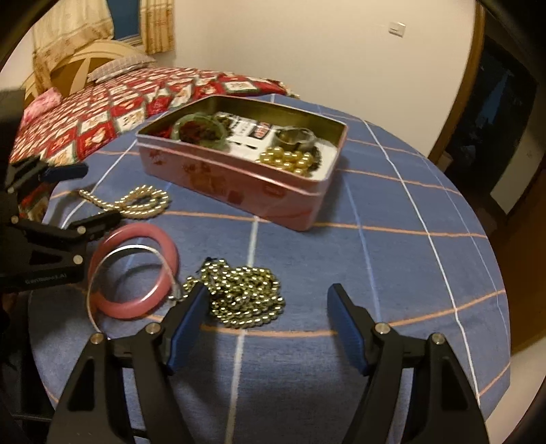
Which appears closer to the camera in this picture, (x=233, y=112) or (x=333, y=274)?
(x=333, y=274)

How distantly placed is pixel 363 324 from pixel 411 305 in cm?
9.0

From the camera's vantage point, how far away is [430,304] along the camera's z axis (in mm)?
127

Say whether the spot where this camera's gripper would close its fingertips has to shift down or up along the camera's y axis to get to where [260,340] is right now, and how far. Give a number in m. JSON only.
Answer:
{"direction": "down", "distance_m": 0.027}

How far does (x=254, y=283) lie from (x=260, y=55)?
77.04 inches

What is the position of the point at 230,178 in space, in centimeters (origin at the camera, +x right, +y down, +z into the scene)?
(-2.8, -4.2, 15.5)

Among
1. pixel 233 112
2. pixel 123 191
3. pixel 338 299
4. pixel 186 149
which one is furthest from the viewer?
pixel 233 112

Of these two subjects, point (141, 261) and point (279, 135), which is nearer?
point (141, 261)

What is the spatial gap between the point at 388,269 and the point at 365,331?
96mm

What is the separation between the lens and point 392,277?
0.470ft

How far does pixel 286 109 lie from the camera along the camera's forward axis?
0.771 ft

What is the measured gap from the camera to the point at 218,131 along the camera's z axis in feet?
0.740

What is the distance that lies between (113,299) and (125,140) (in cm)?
23.6

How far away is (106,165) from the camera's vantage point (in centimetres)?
19.4

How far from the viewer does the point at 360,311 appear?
8.5 cm

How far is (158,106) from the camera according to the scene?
13.68 inches

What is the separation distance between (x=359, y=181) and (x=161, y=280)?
22.0 cm

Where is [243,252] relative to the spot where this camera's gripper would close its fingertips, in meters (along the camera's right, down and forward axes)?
(-0.018, -0.022, 0.020)

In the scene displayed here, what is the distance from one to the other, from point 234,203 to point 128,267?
10.1cm

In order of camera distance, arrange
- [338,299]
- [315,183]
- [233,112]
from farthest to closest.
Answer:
[233,112] → [315,183] → [338,299]

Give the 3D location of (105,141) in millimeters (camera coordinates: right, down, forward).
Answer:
(-315, -178, 286)

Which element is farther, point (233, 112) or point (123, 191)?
point (233, 112)

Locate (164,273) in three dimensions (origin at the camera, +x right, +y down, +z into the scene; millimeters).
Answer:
(-69, 27, 127)

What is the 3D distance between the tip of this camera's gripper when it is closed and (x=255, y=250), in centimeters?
3.4

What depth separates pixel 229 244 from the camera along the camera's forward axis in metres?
0.153

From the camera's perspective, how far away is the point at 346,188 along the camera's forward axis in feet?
0.679

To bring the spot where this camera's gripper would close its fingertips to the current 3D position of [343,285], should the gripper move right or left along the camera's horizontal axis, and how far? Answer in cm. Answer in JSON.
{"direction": "right", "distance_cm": 5.3}
